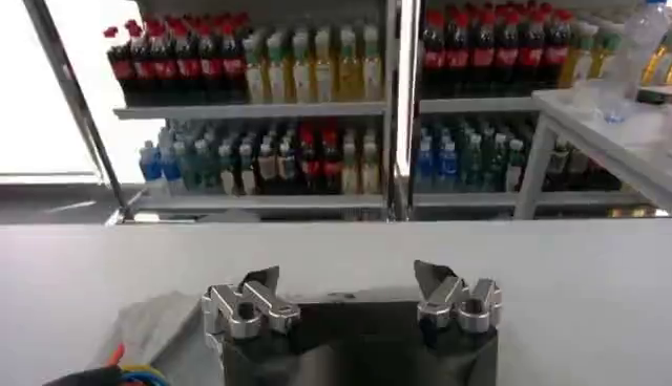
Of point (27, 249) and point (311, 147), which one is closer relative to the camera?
point (27, 249)

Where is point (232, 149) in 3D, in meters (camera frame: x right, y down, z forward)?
(-0.376, -0.174, 1.214)

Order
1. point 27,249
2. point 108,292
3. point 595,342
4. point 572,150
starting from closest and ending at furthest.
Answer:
point 595,342 < point 108,292 < point 27,249 < point 572,150

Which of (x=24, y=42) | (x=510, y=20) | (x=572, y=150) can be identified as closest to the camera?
(x=510, y=20)

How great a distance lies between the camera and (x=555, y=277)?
0.334m

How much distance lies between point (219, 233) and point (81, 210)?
2133 mm

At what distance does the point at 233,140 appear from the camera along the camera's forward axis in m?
1.263

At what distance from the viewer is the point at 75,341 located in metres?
0.290

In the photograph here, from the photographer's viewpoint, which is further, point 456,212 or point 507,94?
point 456,212

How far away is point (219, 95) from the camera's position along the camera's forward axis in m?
1.114

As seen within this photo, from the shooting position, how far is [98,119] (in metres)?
1.869

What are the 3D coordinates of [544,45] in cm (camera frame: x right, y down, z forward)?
(59.3, -44.6, 99.8)

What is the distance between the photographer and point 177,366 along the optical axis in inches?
10.31

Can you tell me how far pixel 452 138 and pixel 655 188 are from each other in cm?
70.7

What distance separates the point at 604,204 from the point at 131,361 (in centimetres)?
137.8

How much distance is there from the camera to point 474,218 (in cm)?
125.1

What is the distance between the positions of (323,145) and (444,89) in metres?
0.422

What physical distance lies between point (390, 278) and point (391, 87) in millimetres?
761

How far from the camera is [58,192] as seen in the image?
2154mm

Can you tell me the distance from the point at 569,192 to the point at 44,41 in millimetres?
2357

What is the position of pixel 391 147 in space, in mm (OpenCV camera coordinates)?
(161, -163, 1095)

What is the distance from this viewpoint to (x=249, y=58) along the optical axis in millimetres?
1054

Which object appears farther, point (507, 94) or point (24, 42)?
point (24, 42)
